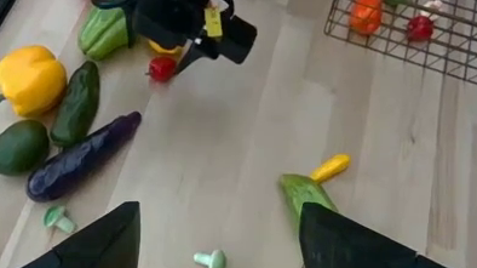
Poking the long dark purple eggplant so it moves away from the image's vertical centre line: left or right side? Answer: right
Is a small leftward camera yaw a good way to centre the green pepper located at [78, 107]? Answer: yes
